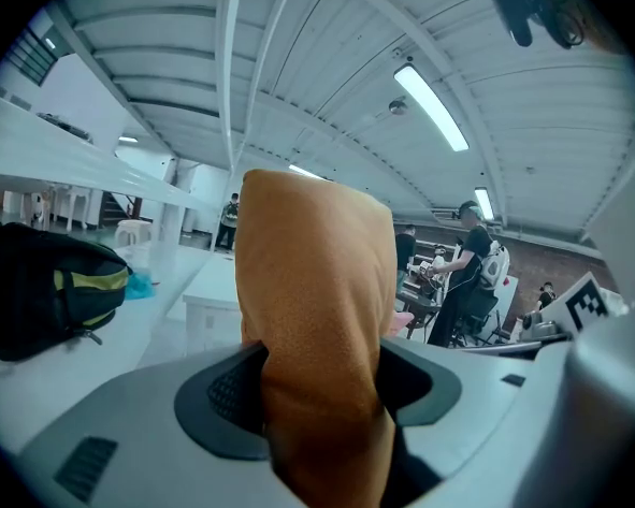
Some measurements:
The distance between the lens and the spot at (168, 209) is 120 centimetres.
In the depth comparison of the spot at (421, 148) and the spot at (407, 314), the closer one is the spot at (407, 314).
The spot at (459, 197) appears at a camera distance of 280 centimetres.
